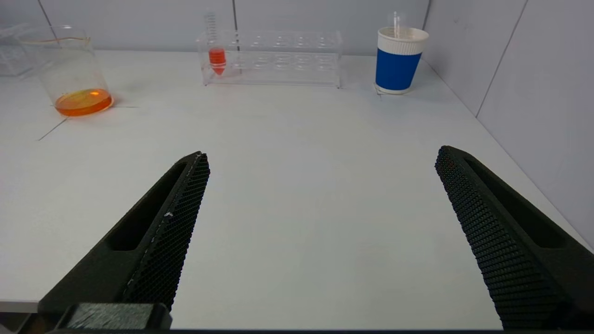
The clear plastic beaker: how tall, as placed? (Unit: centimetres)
Around 10.1 cm.
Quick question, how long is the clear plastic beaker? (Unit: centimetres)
Around 13.6 cm.
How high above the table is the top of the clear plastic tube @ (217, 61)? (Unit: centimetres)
Around 7.4 cm.
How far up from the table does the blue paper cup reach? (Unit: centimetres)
Around 8.9 cm.
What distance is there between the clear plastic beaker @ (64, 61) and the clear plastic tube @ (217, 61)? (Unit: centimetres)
Around 21.0 cm.
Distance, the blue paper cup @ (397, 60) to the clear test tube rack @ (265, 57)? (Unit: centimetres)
Around 26.5 cm.
